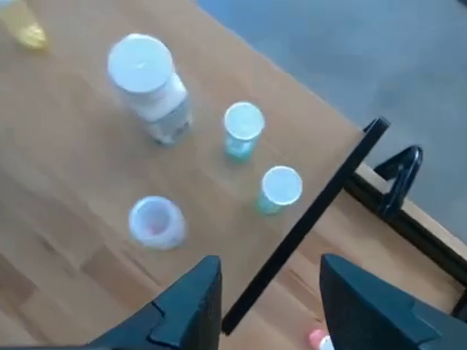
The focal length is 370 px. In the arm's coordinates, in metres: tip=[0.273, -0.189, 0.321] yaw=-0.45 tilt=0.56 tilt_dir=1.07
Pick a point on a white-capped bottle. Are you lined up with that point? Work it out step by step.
White-capped bottle: pixel (141, 70)
Spot straight below the gripper: (246, 277)
Gap right in the image ≈ -0.069 m
Gap up in the image ≈ 0.123 m
Image right, in the arm's axes = (cos(yaw), sin(yaw)) = (cos(-0.45), sin(-0.45)) = (0.900, -0.435)
Image up, in the arm's axes = (-sin(yaw), cos(yaw)) = (0.435, 0.900)
Move = gap right × image right + gap up × image up = -0.069 × (0.900, -0.435) + 0.123 × (0.435, 0.900) = (-0.009, 0.141) m
Target = tip + move = (0.273, -0.189) + (-0.009, 0.141) = (0.264, -0.048) m
Distance to move = √((-0.009)² + 0.141²) = 0.141 m
Lined up (within 0.02 m)? 0.141 ≥ 0.02, so no
